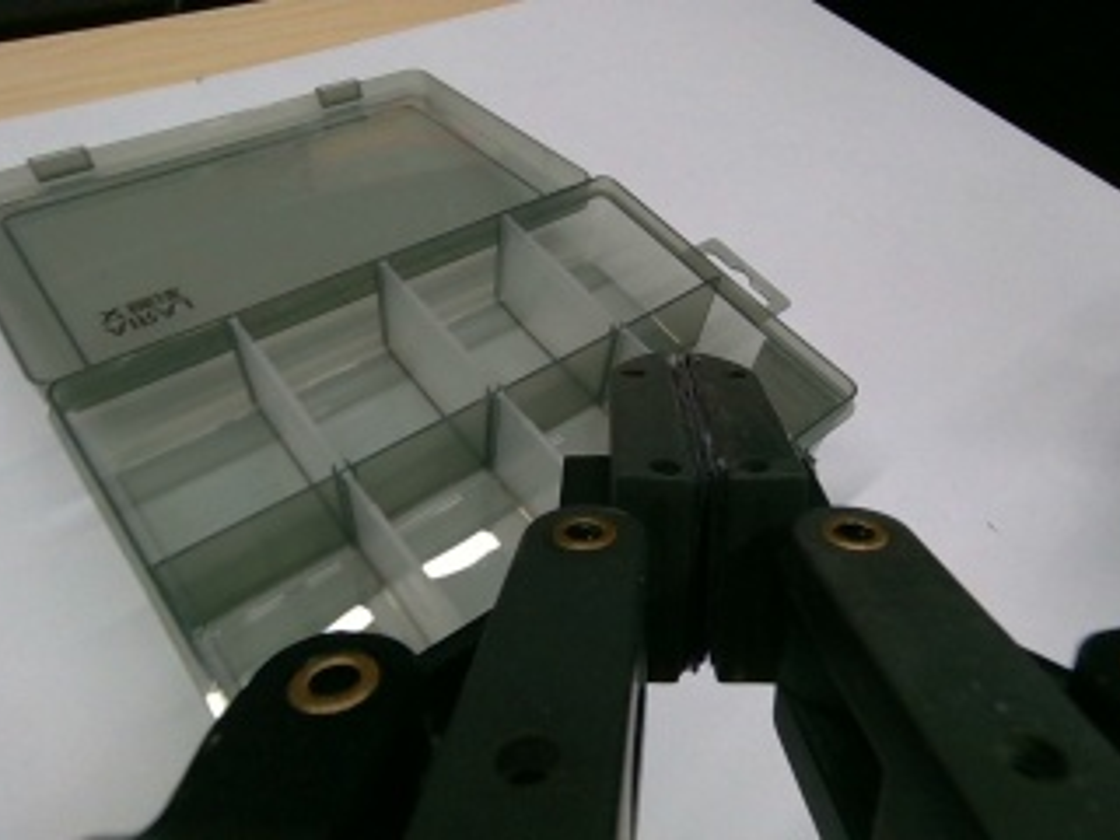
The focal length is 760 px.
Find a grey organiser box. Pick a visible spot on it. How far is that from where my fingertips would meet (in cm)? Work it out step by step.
Where the fingertips would meet: pixel (663, 387), depth: about 10.8 cm
Grey organiser box: pixel (323, 292), depth: about 23.6 cm
Forward = object depth - fingertip depth = 23.6 - 10.8 = 12.8 cm
Right of the fingertips: about -10.0 cm
Down from the fingertips: about -3.5 cm
Distance = sqrt(forward^2 + right^2 + down^2) = sqrt(12.8^2 + (-10.0)^2 + (-3.5)^2) = 16.6 cm
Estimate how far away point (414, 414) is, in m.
0.26
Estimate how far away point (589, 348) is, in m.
0.24
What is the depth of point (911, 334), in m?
0.33
